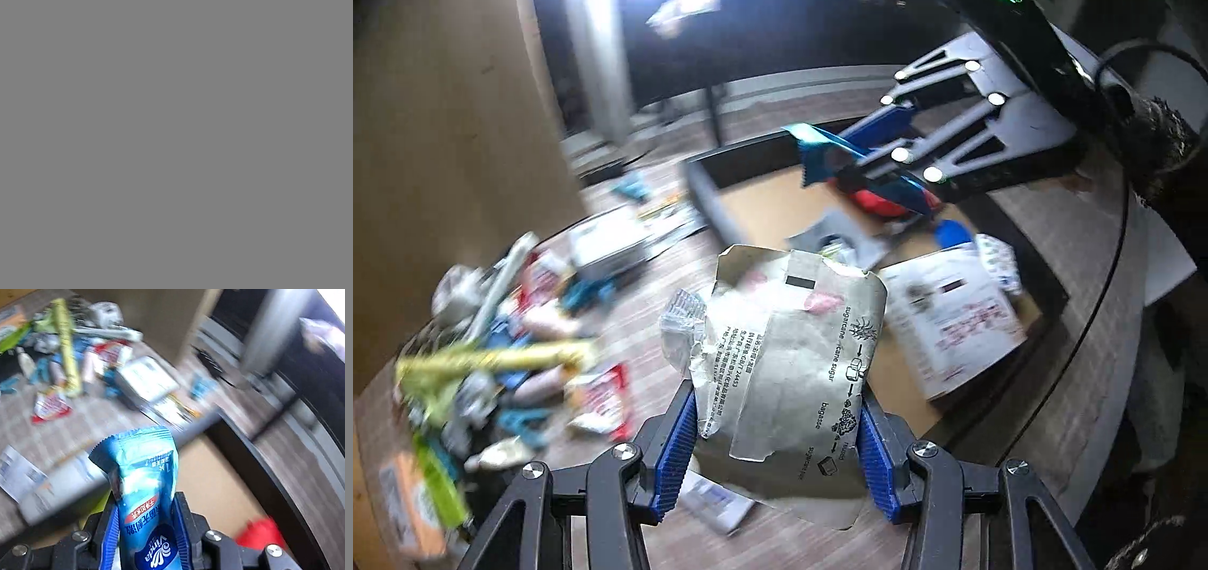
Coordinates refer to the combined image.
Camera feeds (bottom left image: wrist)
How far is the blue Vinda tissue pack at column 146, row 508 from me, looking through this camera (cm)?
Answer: The camera is 10.1 cm from the blue Vinda tissue pack at column 146, row 508.
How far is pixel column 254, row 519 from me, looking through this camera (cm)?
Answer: The camera is 25.3 cm from pixel column 254, row 519.
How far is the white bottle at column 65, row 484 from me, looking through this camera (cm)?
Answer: The camera is 20.4 cm from the white bottle at column 65, row 484.
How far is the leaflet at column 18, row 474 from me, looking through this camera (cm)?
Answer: The camera is 21.2 cm from the leaflet at column 18, row 474.
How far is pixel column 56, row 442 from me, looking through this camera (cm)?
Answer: The camera is 25.2 cm from pixel column 56, row 442.
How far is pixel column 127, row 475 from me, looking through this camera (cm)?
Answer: The camera is 9.8 cm from pixel column 127, row 475.
